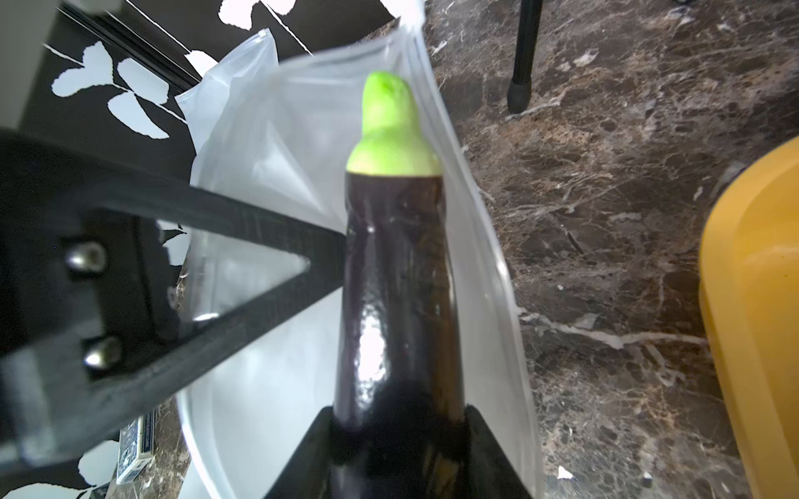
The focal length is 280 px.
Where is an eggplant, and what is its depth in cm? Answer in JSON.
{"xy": [400, 435], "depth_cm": 6.5}
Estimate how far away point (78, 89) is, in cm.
46.9
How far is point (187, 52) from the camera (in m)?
0.53
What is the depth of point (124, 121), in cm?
51.4
